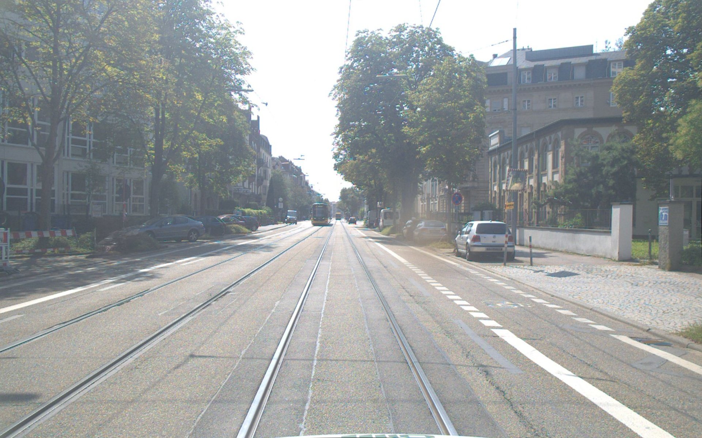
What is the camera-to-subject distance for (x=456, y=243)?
2972 centimetres

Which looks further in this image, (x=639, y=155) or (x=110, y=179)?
(x=110, y=179)

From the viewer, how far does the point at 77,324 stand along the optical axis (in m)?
8.03

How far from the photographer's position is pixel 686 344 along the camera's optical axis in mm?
8187

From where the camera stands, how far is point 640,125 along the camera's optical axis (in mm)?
32151

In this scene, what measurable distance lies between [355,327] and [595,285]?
345 inches

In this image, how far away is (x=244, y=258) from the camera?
798 inches

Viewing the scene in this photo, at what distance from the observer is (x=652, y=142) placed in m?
34.9

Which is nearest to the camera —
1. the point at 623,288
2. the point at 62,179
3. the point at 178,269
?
the point at 623,288

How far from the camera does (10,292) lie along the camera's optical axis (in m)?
11.4

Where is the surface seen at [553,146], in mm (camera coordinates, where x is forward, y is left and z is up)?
(43672, -14561, 4845)

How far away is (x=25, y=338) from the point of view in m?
7.18

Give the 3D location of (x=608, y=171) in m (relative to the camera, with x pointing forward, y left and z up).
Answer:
(33.74, -14.39, 2.41)

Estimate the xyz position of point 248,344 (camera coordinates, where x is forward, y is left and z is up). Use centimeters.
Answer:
(685, 125, -142)

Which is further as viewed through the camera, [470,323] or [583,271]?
[583,271]

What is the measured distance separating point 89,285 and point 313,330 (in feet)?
22.7

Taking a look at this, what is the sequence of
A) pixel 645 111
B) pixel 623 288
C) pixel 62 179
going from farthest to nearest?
1. pixel 62 179
2. pixel 645 111
3. pixel 623 288

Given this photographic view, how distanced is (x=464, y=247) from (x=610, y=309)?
12.3 m

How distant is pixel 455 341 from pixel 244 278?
25.5ft

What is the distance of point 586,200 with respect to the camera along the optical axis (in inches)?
1344

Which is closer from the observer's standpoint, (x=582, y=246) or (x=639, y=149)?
(x=582, y=246)

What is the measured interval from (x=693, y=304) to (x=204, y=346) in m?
9.09

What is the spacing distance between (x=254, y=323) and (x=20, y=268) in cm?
1157
